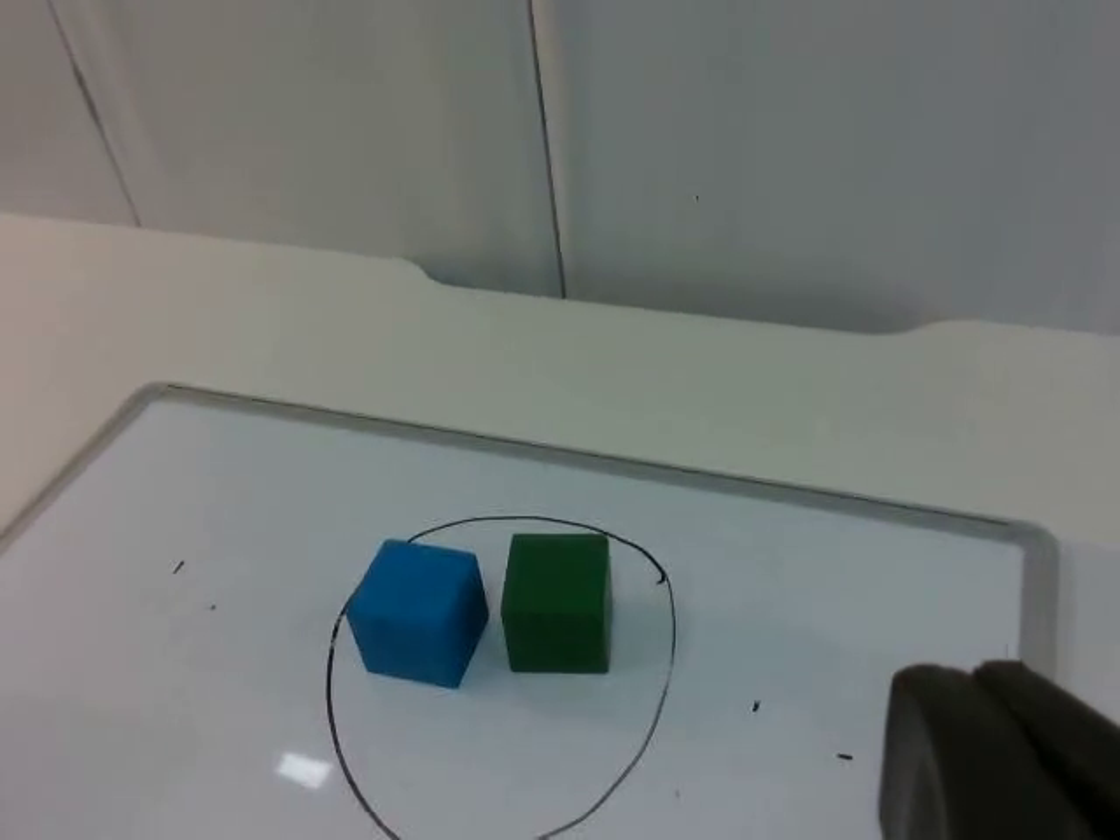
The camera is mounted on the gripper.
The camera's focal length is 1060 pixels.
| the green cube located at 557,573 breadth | 5 cm |
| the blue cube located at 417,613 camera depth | 50 cm |
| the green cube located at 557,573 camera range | 51 cm |
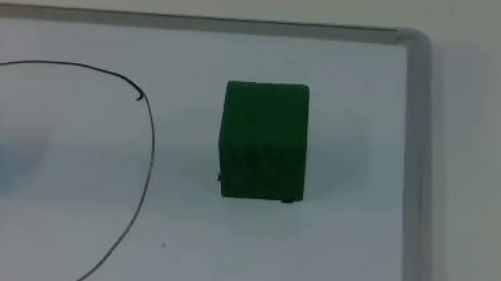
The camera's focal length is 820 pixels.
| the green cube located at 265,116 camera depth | 46 cm |
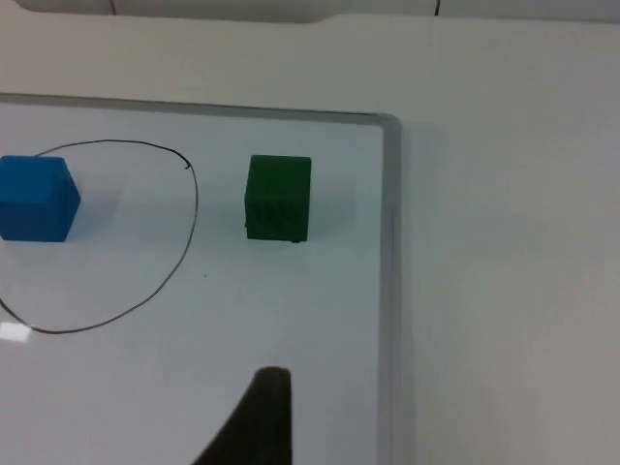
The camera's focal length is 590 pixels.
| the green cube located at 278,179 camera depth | 45 cm |
